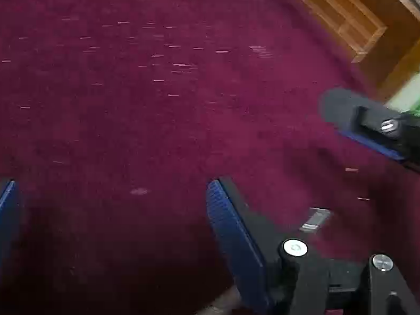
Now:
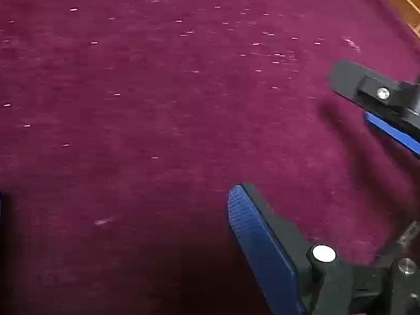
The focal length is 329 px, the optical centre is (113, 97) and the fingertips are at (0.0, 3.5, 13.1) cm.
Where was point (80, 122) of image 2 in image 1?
out of view
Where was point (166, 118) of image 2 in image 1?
[68, 128]
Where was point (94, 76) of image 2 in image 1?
[5, 91]
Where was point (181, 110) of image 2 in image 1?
[83, 120]
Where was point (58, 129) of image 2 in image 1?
out of view
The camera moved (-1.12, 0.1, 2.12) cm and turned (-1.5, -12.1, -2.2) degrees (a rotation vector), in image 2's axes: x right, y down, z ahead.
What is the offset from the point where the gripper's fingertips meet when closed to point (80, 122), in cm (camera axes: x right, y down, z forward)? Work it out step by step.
Same point in image 1: out of view, so can't triangulate
Estimated depth ≈ 14.4 cm
Right of the camera = (x - centre x) * depth / focal length = (80 - 113) * 14.4 / 329 = -1.4 cm
Down from the camera = (y - centre y) * depth / focal length = (122 - 97) * 14.4 / 329 = 1.1 cm
From the fingertips = (right, down, depth) - fingertips = (-1.4, 1.1, 14.4) - (0.0, 3.5, 13.1) = (-1.4, -2.4, 1.3) cm
Would closing now pinch that exact spot? no
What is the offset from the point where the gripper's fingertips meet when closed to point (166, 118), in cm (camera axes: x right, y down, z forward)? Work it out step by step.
Same point in image 1: (68, 128)
Lens distortion: small
Without the rotation = (68, 128) rotated by (1.5, 12.1, 2.2) degrees = (137, 119)
Shift in x = 137 - 166 = -29 px
Pixels from centre = 137 - 113 = 24 px
Depth = (focal length * move right - pixels from centre * move ahead) / shift = (329 * (-1.12) - 24 * 2.12) / (-29) = (-368.48 - 50.88) / (-29) = -419.36 / (-29) = 14.5 cm
Right of the camera = (x - centre x) * depth / focal length = (166 - 113) * 14.5 / 329 = 2.3 cm
Down from the camera = (y - centre y) * depth / focal length = (118 - 97) * 14.5 / 329 = 0.9 cm
From the fingertips = (right, down, depth) - fingertips = (2.3, 0.9, 14.5) - (0.0, 3.5, 13.1) = (2.3, -2.6, 1.4) cm
Would closing now pinch that exact spot? no
